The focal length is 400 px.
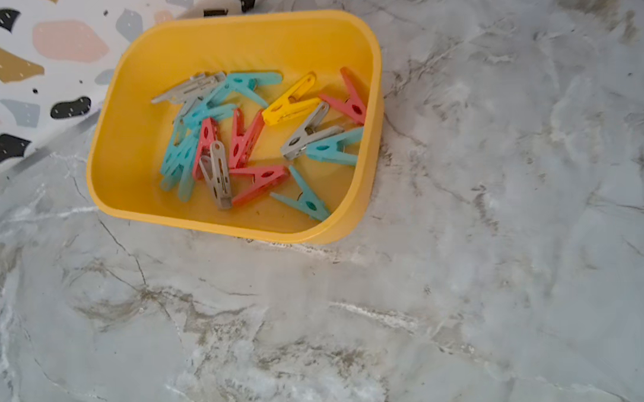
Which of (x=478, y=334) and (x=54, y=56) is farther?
(x=54, y=56)

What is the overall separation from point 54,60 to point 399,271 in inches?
15.65

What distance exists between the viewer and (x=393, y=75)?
342 millimetres

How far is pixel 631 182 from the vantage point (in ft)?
0.83

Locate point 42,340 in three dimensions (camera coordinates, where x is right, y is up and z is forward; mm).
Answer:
(-273, -128, 403)

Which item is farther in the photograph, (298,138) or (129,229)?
(129,229)

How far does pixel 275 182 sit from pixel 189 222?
0.261 feet

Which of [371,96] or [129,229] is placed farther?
[129,229]

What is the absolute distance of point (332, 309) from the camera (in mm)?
305

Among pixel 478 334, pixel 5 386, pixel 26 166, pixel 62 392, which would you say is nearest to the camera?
pixel 478 334

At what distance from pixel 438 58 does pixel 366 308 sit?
198 mm

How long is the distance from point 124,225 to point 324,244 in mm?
212

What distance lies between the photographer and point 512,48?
12.14 inches

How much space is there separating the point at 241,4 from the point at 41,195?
0.29 m

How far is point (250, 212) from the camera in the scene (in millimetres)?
348

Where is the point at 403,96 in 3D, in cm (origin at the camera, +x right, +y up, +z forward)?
(6.9, 8.0, 33.2)

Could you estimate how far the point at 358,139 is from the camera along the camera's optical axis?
0.33m

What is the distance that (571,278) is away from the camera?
0.826ft

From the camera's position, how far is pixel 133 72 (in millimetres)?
370

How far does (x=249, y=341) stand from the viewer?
0.32 metres

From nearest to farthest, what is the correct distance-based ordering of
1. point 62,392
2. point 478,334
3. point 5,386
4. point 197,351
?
point 478,334
point 197,351
point 62,392
point 5,386

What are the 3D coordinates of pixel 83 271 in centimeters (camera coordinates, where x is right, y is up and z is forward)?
(-23.5, -6.7, 40.8)

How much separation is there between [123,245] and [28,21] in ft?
0.69
